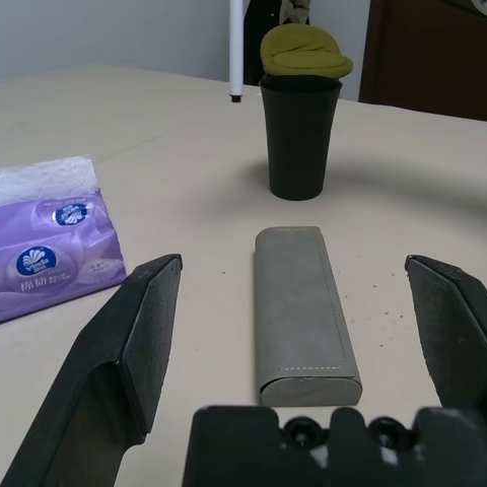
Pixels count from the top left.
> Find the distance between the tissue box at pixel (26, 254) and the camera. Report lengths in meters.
0.269 m
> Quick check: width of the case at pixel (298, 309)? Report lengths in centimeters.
5.8 cm
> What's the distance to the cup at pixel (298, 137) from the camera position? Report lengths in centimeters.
38.9 cm
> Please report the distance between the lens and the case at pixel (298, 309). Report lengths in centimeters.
25.9 cm
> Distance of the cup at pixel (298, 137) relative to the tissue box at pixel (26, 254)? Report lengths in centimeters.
25.5 cm
